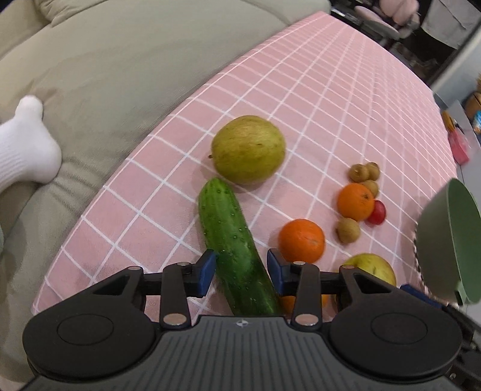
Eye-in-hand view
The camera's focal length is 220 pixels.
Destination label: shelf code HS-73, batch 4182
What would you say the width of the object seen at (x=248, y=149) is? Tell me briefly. 6.3 cm, roughly.
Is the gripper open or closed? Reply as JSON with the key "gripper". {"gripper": "open"}
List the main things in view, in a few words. Cucumber, round produce, green container, beige sofa, black gripper
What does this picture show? A black gripper is held over a pink surface with a white grid, where a cucumber and various round fruits or vegetables are laid out beside a beige cushioned seat.
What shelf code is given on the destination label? The shelf code is HS-73.
